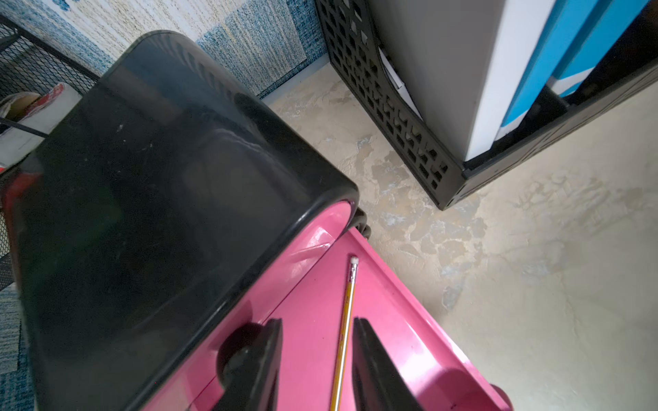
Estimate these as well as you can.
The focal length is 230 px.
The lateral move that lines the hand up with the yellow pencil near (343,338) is 0.019 m right.
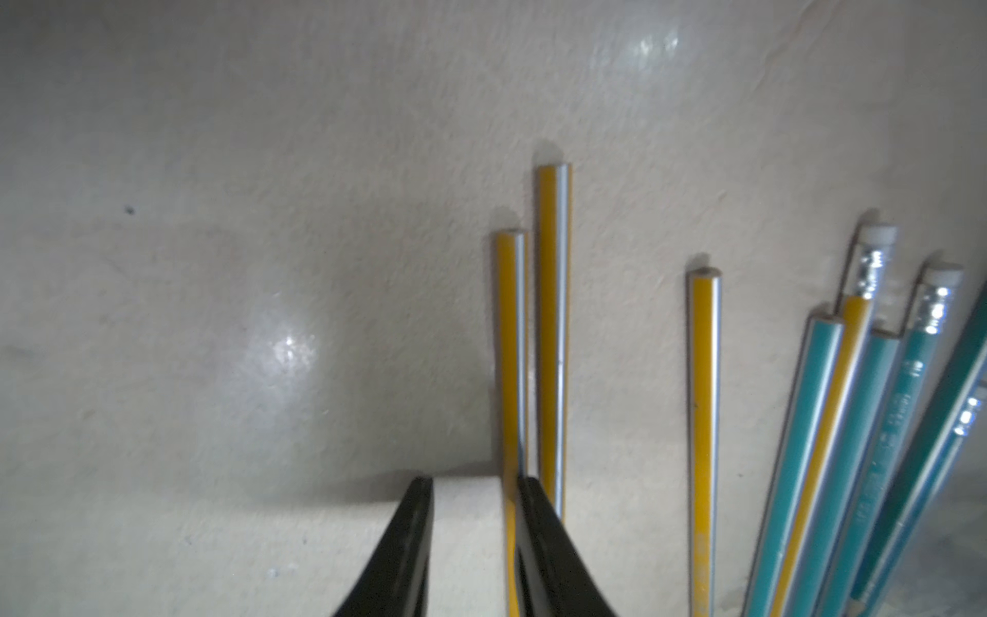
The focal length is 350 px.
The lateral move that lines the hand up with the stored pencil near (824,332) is 0.102 m right.
